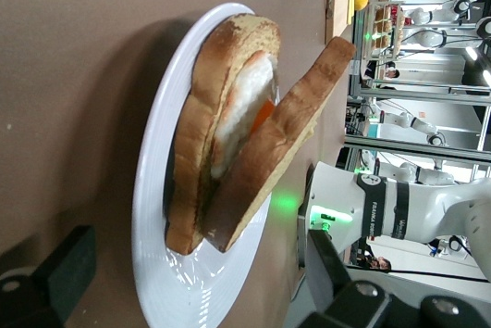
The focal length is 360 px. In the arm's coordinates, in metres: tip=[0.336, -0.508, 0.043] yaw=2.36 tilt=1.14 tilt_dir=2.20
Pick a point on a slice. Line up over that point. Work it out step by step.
Slice: at (263, 160)
Going straight down, the gripper lands at: (156, 237)
Error right in the image ≈ 0.035 m
Error up in the image ≈ 0.033 m
Image right, in the arm's axes = (cos(yaw), sin(yaw)) = (cos(2.36), sin(2.36)) = (-0.710, 0.704)
Image up, in the arm's axes = (-sin(yaw), cos(yaw)) = (-0.704, -0.710)
Move = error right × image right + error up × image up = 0.035 × (-0.710, 0.704) + 0.033 × (-0.704, -0.710) = (-0.048, 0.001) m
New position = tip + move = (0.336, -0.508) + (-0.048, 0.001) = (0.288, -0.507) m
Length of the move = √((-0.048)² + 0.001²) = 0.048 m
Lined up to begin with (within 0.02 m)? 0.048 ≥ 0.02, so no
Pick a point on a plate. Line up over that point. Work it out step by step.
Plate: at (187, 292)
Going straight down, the gripper lands at: (156, 237)
Error right in the image ≈ 0.034 m
Error up in the image ≈ -0.060 m
Image right, in the arm's axes = (cos(yaw), sin(yaw)) = (cos(2.36), sin(2.36)) = (-0.710, 0.704)
Image up, in the arm's axes = (-sin(yaw), cos(yaw)) = (-0.704, -0.710)
Move = error right × image right + error up × image up = 0.034 × (-0.710, 0.704) + (-0.060) × (-0.704, -0.710) = (0.018, 0.067) m
New position = tip + move = (0.336, -0.508) + (0.018, 0.067) = (0.354, -0.441) m
Length of the move = √(0.018² + 0.067²) = 0.069 m
Lined up to begin with (within 0.02 m)? 0.069 ≥ 0.02, so no
